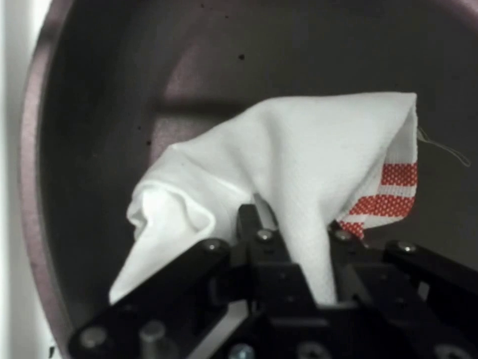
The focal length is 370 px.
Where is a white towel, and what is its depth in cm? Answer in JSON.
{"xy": [317, 152], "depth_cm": 14.2}
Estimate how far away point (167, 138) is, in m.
0.19
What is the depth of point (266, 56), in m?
0.20
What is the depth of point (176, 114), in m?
0.19
